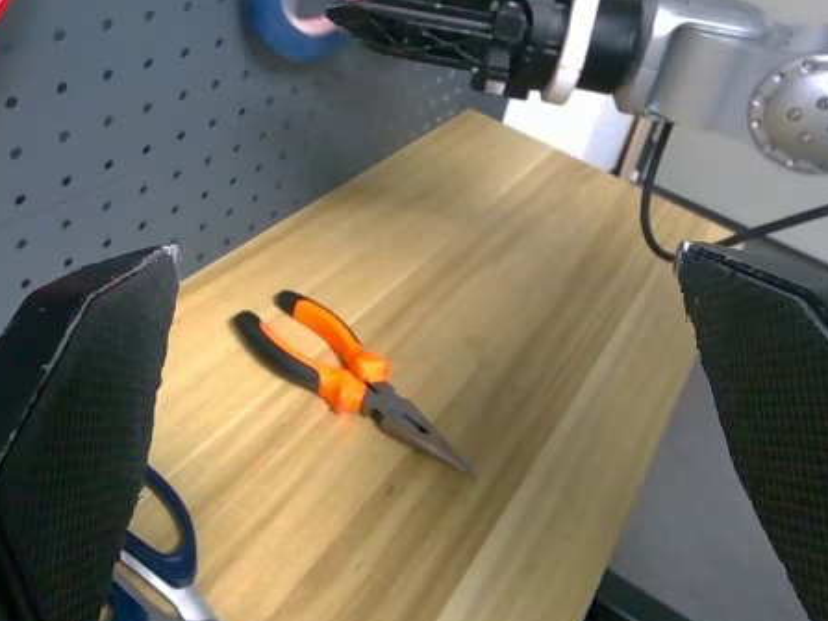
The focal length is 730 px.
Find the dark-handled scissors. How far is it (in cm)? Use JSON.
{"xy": [167, 570], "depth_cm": 30.1}
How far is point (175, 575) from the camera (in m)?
0.300
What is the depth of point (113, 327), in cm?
7.9
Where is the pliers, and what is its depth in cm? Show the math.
Pixel: (356, 388)
Edge pixels: (337, 413), (382, 356)
Apparent size = sqrt((382 - 337)**2 + (413 - 356)**2) = 73 px
True size ~ 4.1 cm
Depth = focal length * true size / apparent size = 730 * 4.1 / 73 = 41.0 cm
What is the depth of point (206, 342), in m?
0.416
